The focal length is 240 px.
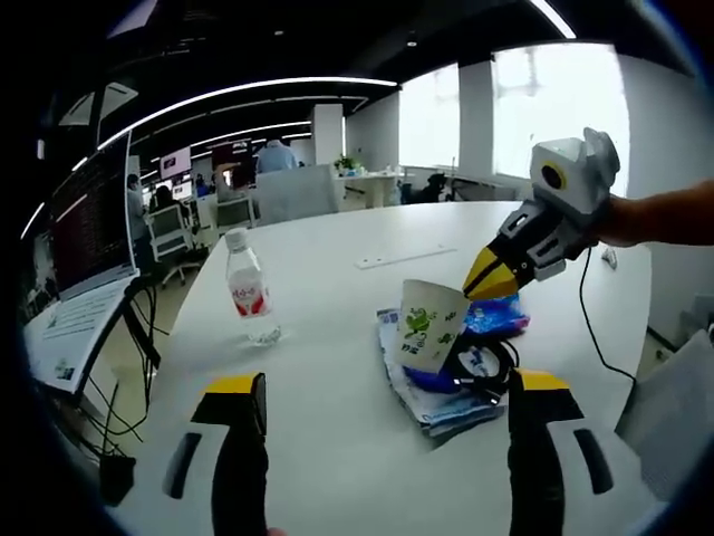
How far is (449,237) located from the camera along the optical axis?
0.749m

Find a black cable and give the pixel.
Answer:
(588, 324)

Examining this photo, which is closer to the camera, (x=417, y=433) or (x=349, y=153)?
(x=417, y=433)

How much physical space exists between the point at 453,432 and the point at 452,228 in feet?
2.436

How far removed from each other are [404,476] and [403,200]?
2.769m

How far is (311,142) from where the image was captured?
202.38 inches

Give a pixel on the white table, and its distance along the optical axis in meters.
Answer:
(325,380), 0.274 meters

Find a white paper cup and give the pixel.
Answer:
[434, 324]

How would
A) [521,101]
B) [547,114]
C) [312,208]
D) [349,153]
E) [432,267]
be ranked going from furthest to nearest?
[349,153] → [521,101] → [547,114] → [312,208] → [432,267]

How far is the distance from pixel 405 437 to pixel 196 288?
58.2 cm

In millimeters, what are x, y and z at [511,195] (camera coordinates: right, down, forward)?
(1511, -906, 2295)

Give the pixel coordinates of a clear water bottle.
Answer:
(248, 290)

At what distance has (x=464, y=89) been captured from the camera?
2384 mm

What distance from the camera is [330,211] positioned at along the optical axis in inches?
51.08

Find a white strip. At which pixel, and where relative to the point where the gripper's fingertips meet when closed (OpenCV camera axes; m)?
(405, 258), offset (0.069, -0.093, 0.473)

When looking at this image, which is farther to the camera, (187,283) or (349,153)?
(349,153)

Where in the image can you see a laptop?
(84,235)

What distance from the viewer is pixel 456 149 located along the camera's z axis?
9.908 ft

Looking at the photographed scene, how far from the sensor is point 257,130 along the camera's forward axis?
455.7cm

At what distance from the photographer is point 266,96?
11.461 feet

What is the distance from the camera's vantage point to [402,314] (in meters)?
0.227

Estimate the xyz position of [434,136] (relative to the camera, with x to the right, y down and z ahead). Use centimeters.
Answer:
(90.7, -227.7, 334.1)

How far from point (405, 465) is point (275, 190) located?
1304 mm
